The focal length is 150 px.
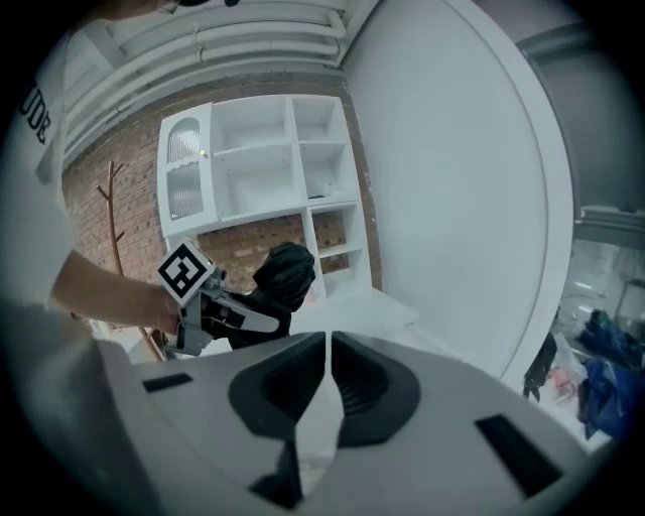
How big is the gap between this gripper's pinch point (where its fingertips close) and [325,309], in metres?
0.662

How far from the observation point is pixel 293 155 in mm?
664

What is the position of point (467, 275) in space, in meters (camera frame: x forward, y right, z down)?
(0.576, 0.672, 0.091)

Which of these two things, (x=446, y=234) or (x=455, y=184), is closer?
(x=455, y=184)

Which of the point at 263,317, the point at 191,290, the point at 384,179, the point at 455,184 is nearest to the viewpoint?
the point at 191,290

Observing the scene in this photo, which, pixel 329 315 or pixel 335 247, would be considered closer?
pixel 329 315

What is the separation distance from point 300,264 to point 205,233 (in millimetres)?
980

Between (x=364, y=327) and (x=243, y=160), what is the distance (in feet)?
3.232

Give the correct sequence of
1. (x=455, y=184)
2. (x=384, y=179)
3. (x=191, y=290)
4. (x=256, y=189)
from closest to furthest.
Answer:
(x=191, y=290) → (x=455, y=184) → (x=256, y=189) → (x=384, y=179)

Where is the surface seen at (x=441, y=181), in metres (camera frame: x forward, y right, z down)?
(0.595, 0.560, -0.364)

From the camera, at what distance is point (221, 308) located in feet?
0.581

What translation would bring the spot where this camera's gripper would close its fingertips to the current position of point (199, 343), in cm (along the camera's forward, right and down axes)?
(5.1, -17.0, 6.7)

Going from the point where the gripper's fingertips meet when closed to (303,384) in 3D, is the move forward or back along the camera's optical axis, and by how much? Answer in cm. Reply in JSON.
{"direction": "back", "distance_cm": 3.4}

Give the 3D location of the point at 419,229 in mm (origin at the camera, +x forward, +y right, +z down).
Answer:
(806, 543, -160)

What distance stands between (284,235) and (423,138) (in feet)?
3.268

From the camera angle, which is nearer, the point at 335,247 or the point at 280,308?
the point at 280,308

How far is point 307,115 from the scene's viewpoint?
749 mm

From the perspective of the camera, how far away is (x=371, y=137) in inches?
37.18

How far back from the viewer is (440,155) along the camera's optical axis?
548mm

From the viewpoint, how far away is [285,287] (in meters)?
0.214

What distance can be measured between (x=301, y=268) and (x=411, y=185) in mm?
881

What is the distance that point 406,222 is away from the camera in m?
0.890

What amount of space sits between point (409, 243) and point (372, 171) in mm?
619

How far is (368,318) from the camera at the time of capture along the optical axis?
61.1 centimetres

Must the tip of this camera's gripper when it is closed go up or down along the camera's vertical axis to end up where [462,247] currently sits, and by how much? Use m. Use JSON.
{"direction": "up", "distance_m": 0.097}

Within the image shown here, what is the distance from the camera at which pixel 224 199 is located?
68.3cm

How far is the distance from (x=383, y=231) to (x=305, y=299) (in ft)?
2.544
